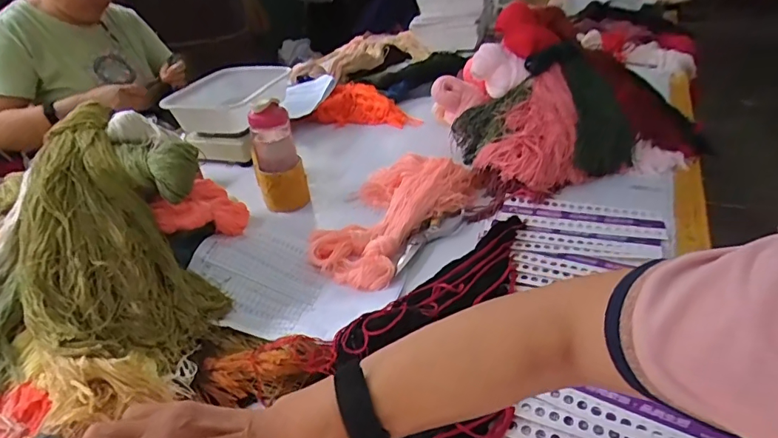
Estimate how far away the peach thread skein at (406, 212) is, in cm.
79.6
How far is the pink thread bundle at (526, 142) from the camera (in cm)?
89.9
